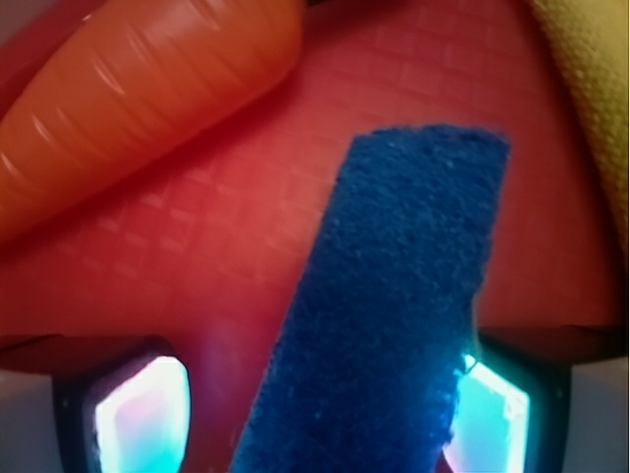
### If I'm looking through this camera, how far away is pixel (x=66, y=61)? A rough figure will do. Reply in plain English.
Estimated at 7 centimetres.

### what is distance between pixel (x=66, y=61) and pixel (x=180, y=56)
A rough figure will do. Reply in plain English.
About 3 centimetres apart.

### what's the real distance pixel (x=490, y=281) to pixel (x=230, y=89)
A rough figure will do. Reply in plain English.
It comes to 8 centimetres.

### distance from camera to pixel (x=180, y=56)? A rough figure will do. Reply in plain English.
The depth is 6 centimetres.

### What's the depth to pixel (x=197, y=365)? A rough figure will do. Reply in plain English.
8 centimetres or so.

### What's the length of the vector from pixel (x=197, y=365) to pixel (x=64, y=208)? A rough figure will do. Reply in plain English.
It's about 5 centimetres.

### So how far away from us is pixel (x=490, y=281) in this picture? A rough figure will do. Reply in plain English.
Looks like 8 centimetres.

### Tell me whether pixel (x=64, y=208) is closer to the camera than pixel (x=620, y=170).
no

